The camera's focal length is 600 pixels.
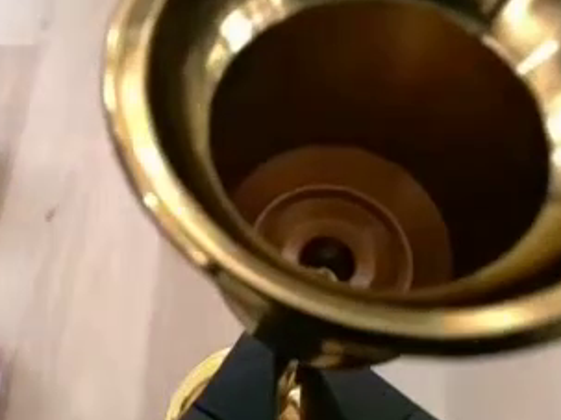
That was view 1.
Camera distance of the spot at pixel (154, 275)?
The depth is 12.0 inches.

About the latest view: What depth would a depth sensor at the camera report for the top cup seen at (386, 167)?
The camera is 4.3 inches from the top cup seen at (386, 167).

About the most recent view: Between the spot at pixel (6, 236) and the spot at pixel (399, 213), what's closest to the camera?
The spot at pixel (399, 213), by the look of it.

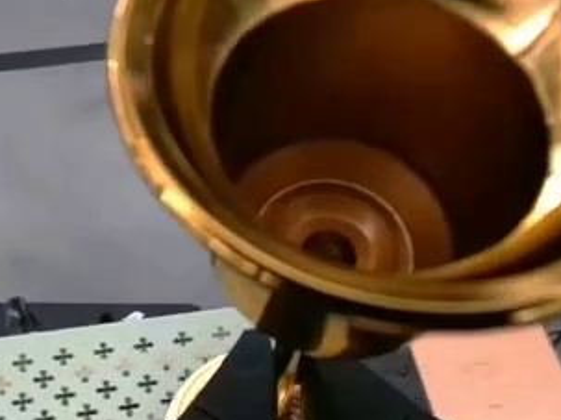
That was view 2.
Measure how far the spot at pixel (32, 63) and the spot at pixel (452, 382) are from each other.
Best guess: 61.9 inches.

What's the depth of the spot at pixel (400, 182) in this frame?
Maybe 4.3 inches.

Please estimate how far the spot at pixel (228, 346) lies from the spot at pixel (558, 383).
Around 10.0 inches.

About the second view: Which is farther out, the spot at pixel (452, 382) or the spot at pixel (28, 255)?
The spot at pixel (28, 255) is further.

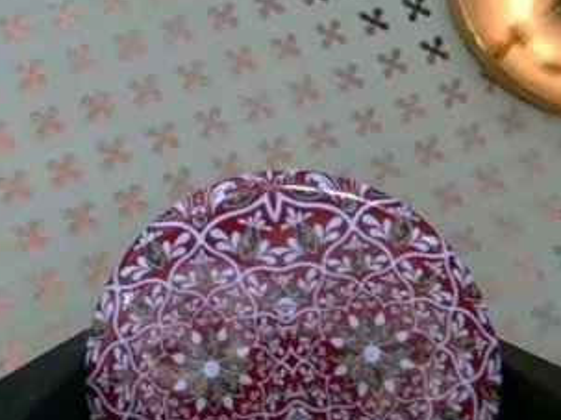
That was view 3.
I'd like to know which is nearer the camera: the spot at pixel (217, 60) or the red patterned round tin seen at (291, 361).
Closer: the red patterned round tin seen at (291, 361)

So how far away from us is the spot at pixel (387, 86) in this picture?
It's about 5.7 inches away.

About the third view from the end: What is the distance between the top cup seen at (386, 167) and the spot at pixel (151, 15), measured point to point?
Straight line: 2.0 inches.

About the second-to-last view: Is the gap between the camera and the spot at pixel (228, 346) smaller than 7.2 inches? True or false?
false

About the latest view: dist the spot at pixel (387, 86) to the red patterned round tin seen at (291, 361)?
The distance is about 3.2 inches.

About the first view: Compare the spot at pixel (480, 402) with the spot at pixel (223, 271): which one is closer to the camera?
The spot at pixel (223, 271) is the nearer one.

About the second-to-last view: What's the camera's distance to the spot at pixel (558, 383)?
About 15.3 inches.

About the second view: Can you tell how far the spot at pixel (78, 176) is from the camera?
56.8 inches.

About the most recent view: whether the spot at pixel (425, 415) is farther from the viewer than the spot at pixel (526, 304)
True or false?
false

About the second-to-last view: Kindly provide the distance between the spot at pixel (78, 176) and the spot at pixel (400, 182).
approx 56.4 inches

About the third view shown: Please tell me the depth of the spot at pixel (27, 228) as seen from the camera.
The depth is 4.9 inches.

